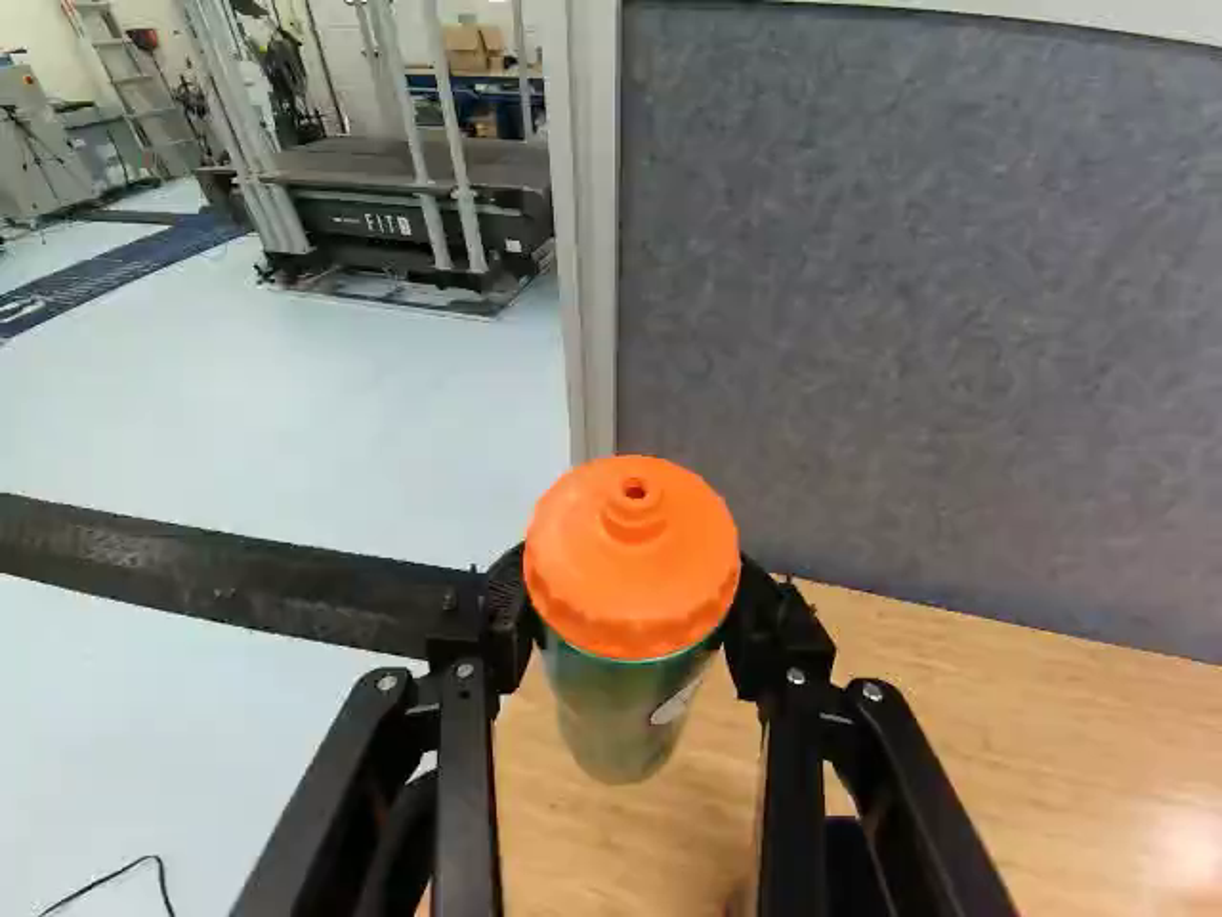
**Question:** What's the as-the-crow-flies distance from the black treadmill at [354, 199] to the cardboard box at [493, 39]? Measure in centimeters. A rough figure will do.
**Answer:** 303 cm

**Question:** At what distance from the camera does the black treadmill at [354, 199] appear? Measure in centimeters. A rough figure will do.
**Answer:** 227 cm

